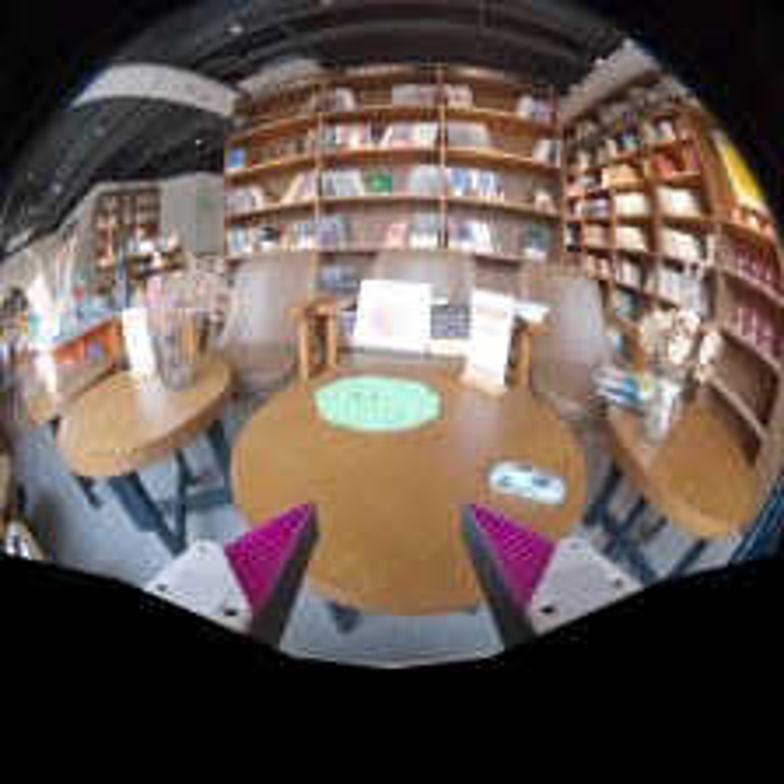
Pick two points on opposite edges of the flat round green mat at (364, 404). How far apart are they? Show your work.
Actual span ≈ 24.9 cm
Edge pixels: (316, 404), (439, 404)
Span in pixels = 439 - 316 = 123 px
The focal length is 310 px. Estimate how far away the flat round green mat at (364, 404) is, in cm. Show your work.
Distance = focal length * actual span / span in pixels = 310 * 24.9 / 123 = 62.8 cm
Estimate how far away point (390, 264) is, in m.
1.261
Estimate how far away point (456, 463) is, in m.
0.457
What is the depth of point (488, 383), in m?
0.682
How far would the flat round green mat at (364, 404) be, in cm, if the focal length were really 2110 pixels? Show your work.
Distance = focal length * actual span / span in pixels = 2110 * 24.9 / 123 = 427.1 cm
